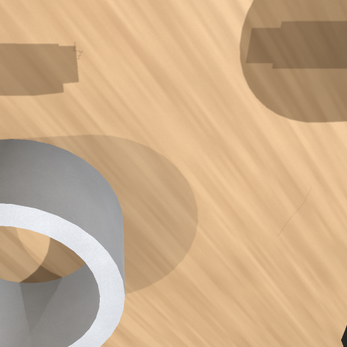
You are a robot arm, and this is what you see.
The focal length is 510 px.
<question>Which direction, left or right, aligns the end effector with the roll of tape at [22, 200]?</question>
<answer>left</answer>
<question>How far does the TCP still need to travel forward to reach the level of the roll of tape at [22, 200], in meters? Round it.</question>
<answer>0.08</answer>
